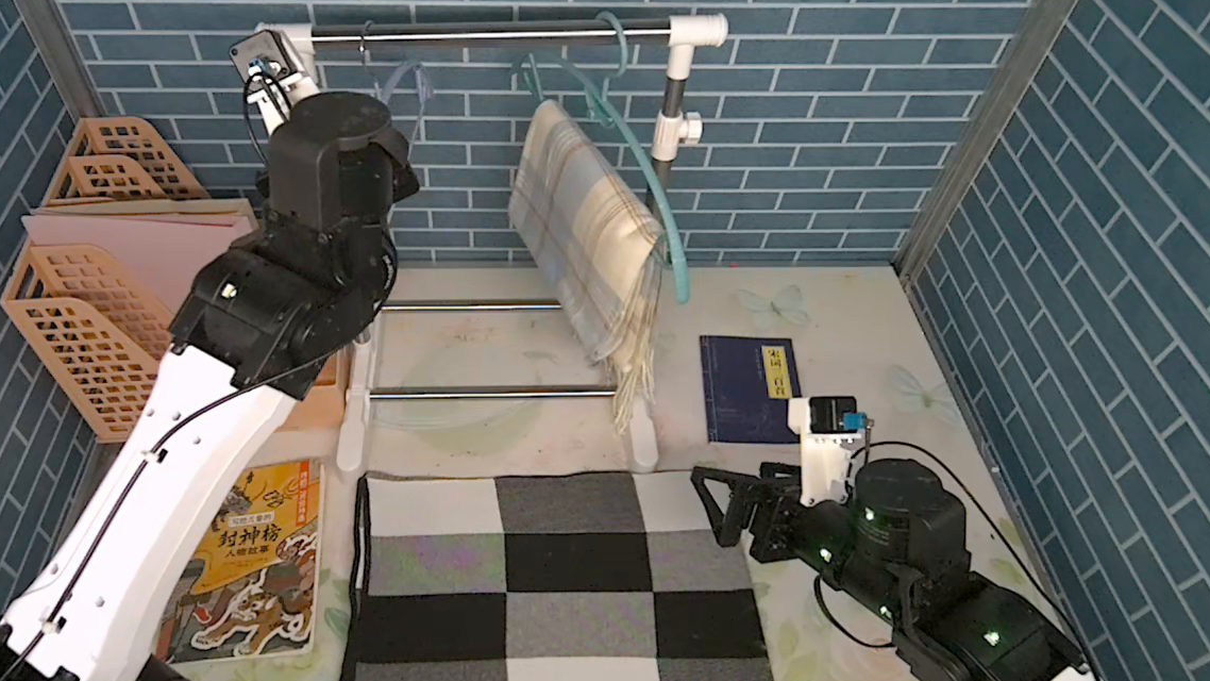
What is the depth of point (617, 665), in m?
0.845
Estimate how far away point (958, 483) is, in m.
0.678
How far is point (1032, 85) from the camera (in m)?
0.992
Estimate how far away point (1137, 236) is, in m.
0.821
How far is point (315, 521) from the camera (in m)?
0.935
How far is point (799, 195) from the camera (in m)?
1.169
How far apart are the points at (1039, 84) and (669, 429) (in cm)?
63.4
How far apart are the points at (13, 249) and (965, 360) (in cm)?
126.3
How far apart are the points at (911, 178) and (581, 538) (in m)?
0.718
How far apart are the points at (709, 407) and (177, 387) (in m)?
0.784
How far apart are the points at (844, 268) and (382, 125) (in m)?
1.029
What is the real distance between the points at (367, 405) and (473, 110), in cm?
42.1
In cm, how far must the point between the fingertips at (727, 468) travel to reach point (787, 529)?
10.3
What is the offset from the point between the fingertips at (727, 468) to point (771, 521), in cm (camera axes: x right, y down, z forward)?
0.5, 2.5, -10.8
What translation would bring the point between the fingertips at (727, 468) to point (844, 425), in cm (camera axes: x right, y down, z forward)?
6.5, -5.4, -10.9
